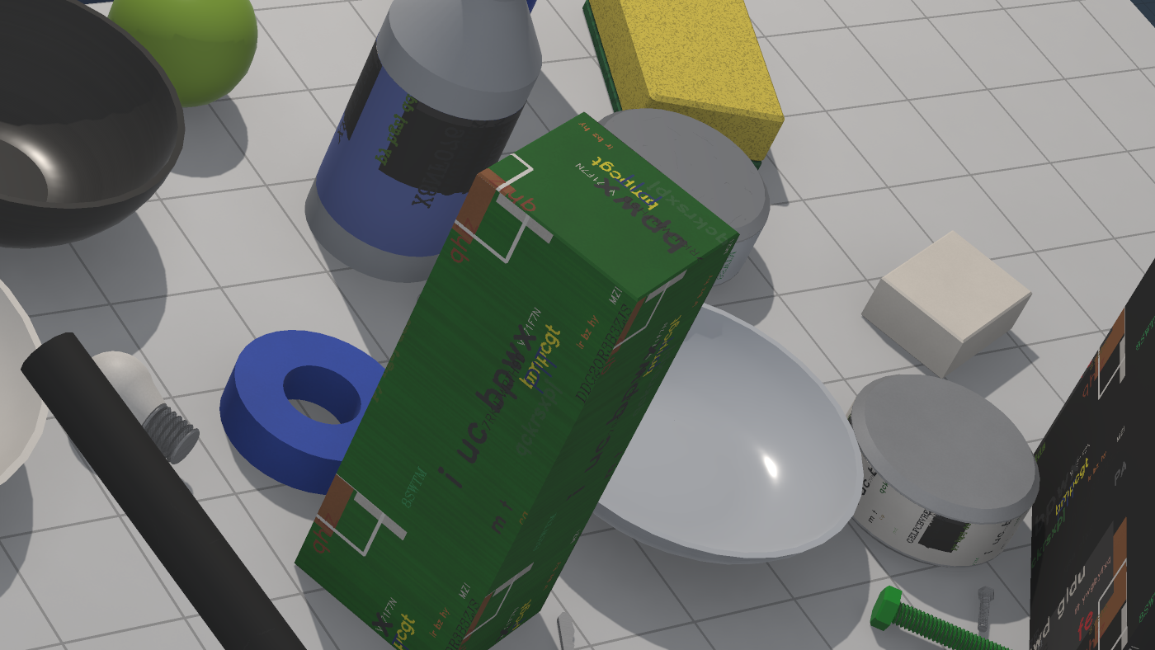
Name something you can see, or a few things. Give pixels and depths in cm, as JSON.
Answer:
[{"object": "bolt", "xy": [985, 600], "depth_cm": 167.0}]

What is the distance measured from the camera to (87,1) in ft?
6.847

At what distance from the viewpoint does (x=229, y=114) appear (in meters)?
1.727

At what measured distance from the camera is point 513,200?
1415 millimetres

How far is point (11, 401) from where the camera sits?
151.5 centimetres

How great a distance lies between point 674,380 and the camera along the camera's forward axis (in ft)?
5.557

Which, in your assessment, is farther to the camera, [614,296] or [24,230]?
[24,230]

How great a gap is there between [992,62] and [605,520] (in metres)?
0.473

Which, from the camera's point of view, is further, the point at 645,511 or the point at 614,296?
the point at 645,511

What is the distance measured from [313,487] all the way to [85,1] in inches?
22.88

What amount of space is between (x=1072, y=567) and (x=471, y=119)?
11.85 inches

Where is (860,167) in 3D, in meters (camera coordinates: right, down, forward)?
(0.129, -0.072, 1.871)

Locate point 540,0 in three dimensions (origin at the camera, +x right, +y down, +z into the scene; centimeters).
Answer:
(-1.7, -14.9, 187.4)

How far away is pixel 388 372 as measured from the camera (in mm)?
1478

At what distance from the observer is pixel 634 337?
4.682ft

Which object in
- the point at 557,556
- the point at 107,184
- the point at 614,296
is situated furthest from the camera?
the point at 107,184

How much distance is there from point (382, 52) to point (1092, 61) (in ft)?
1.643

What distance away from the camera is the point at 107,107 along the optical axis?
5.440 ft
